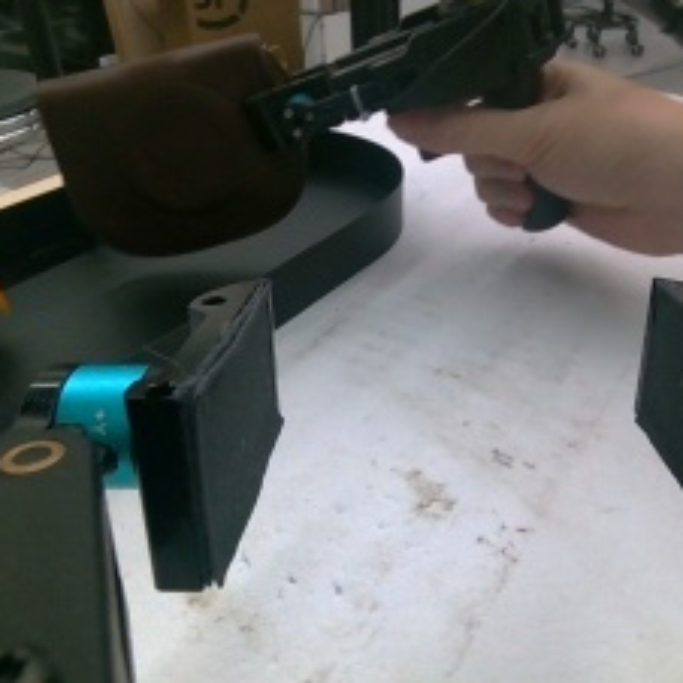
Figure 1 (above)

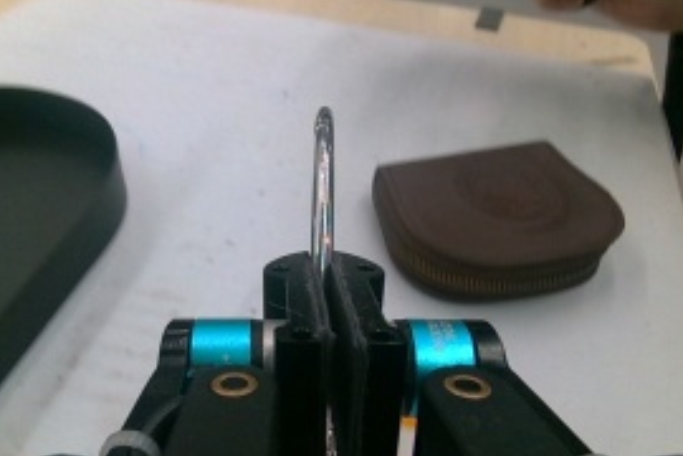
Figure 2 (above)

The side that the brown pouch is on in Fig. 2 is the right.
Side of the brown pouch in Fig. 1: left.
